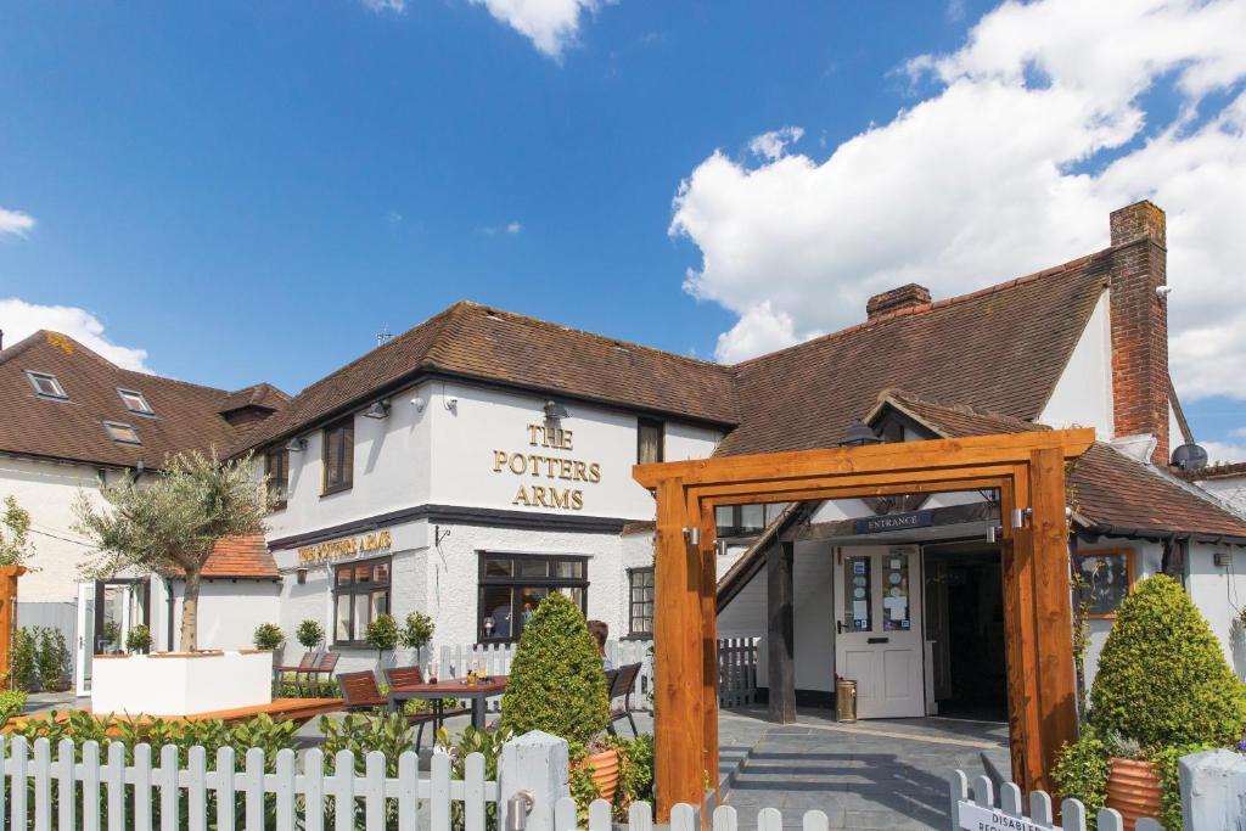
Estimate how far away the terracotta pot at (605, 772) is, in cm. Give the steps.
Endpoints: (598, 751), (611, 803)
Actual size ≈ 35.7 cm
Size in the image = √((611 − 598)² + (803 − 751)²) = 54 px
Focal length ≈ 970 px
Distance from the camera = focal length × actual size ÷ size in the image = 970 × 35.7 ÷ 54 = 641.3 cm
